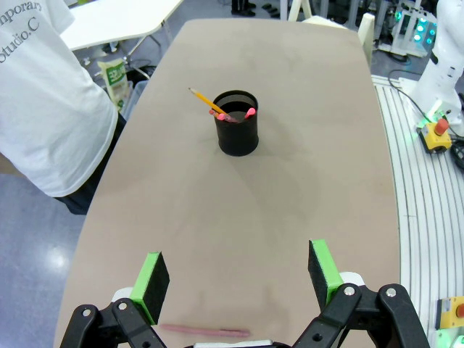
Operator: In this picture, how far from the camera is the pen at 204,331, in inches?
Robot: 14.3
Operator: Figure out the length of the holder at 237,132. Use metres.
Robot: 0.128
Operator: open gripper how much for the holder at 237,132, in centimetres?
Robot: 7.3
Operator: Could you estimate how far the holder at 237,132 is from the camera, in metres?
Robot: 0.455
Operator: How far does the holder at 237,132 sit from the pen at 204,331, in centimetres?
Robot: 33.7
